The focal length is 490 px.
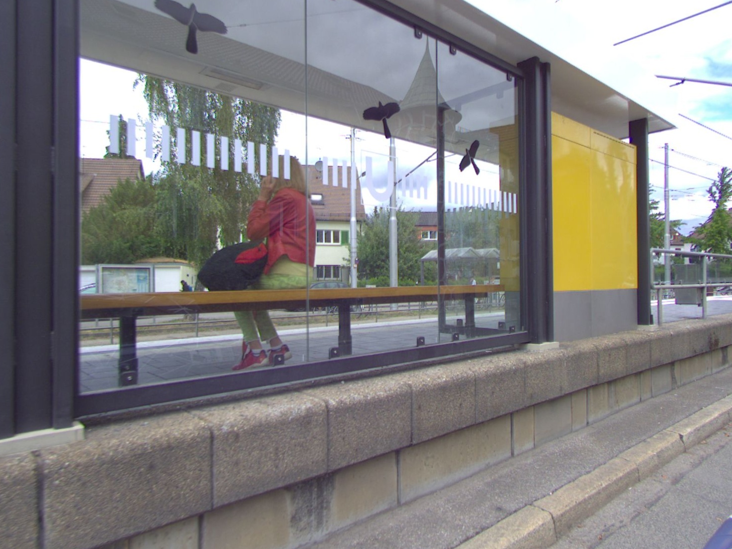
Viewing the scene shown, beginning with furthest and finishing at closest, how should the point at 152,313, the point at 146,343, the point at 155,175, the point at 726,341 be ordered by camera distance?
the point at 155,175 > the point at 726,341 > the point at 146,343 > the point at 152,313

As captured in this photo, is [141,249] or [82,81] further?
[141,249]

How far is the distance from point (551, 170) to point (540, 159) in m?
0.29

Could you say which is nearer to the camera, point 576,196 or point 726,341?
point 576,196

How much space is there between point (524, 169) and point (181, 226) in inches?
495

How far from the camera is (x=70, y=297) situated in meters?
1.78

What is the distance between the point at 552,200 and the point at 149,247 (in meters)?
3.32

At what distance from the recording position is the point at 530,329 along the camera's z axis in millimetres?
4044

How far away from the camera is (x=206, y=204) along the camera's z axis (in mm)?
2205

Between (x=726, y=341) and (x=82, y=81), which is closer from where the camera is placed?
(x=82, y=81)

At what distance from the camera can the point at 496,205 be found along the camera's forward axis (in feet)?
12.5

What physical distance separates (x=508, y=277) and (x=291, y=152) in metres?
2.71

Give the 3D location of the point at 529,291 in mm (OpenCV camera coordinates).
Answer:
(1328, 136, 4087)

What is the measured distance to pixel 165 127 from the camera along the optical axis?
2104 millimetres

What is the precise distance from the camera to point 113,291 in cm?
235

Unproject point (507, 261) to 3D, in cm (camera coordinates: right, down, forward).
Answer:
(131, -12, 464)

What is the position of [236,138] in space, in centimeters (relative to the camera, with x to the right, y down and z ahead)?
(-61, -62, 231)

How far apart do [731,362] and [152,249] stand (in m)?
8.12

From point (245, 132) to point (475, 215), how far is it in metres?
2.78

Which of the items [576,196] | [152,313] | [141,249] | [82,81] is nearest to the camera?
[82,81]

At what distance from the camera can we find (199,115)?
2327 mm

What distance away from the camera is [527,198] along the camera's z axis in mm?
4096

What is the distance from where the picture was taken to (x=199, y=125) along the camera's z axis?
2.26 metres
